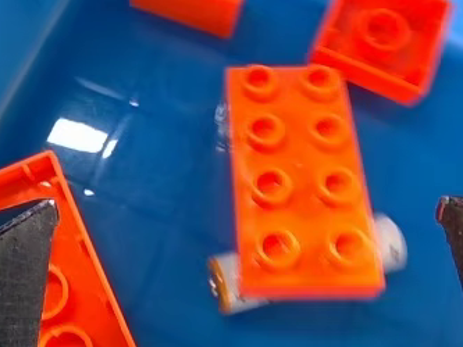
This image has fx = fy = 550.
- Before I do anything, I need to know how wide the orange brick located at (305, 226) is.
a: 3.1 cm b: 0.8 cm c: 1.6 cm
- a
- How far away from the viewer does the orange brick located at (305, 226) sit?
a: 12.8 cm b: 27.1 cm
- a
